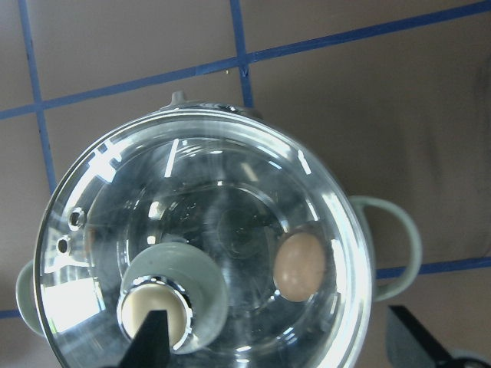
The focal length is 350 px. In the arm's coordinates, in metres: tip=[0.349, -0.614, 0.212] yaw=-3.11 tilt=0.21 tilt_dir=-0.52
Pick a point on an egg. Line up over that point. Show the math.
Egg: pixel (299, 270)
Spot straight below the gripper: (291, 259)
Error right in the picture ≈ 0.007 m
Error up in the picture ≈ -0.008 m
Picture right, in the arm's axes = (cos(yaw), sin(yaw)) = (cos(-3.11), sin(-3.11)) = (-1.000, -0.032)
Picture up, in the arm's axes = (-sin(yaw), cos(yaw)) = (0.032, -1.000)
Move = error right × picture right + error up × picture up = 0.007 × (-1.000, -0.032) + (-0.008) × (0.032, -1.000) = (-0.007, 0.008) m
Target = tip + move = (0.349, -0.614) + (-0.007, 0.008) = (0.342, -0.606) m
Length of the move = √((-0.007)² + 0.008²) = 0.011 m
Lined up before moving (within 0.02 m)? 0.011 < 0.02, so yes
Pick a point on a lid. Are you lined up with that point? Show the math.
Lid: pixel (246, 226)
Spot straight below the gripper: (291, 259)
Error right in the picture ≈ -0.040 m
Error up in the picture ≈ 0.023 m
Picture right, in the arm's axes = (cos(yaw), sin(yaw)) = (cos(-3.11), sin(-3.11)) = (-1.000, -0.032)
Picture up, in the arm's axes = (-sin(yaw), cos(yaw)) = (0.032, -1.000)
Move = error right × picture right + error up × picture up = -0.040 × (-1.000, -0.032) + 0.023 × (0.032, -1.000) = (0.041, -0.022) m
Target = tip + move = (0.349, -0.614) + (0.041, -0.022) = (0.390, -0.636) m
Length of the move = √(0.041² + (-0.022)²) = 0.047 m
Lined up (within 0.02 m)? 0.047 ≥ 0.02, so no
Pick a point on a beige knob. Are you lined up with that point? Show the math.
Beige knob: pixel (146, 298)
Spot straight below the gripper: (291, 259)
Error right in the picture ≈ -0.069 m
Error up in the picture ≈ -0.001 m
Picture right, in the arm's axes = (cos(yaw), sin(yaw)) = (cos(-3.11), sin(-3.11)) = (-1.000, -0.032)
Picture up, in the arm's axes = (-sin(yaw), cos(yaw)) = (0.032, -1.000)
Move = error right × picture right + error up × picture up = -0.069 × (-1.000, -0.032) + (-0.001) × (0.032, -1.000) = (0.069, 0.003) m
Target = tip + move = (0.349, -0.614) + (0.069, 0.003) = (0.418, -0.611) m
Length of the move = √(0.069² + 0.003²) = 0.069 m
Lined up (within 0.02 m)? 0.069 ≥ 0.02, so no
